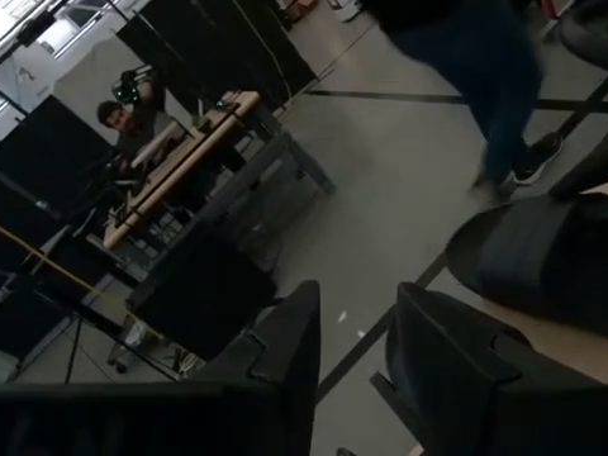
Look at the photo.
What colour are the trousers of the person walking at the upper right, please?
Blue

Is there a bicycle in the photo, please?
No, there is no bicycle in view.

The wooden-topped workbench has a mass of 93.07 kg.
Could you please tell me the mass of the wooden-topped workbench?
The wooden-topped workbench has a mass of 93.07 kg.

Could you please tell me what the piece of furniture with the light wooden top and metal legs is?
A table or workbench

From where the camera stands, is the point at column 18, row 359 or the point at column 454, row 170 closer?
The point at column 454, row 170, it seems.

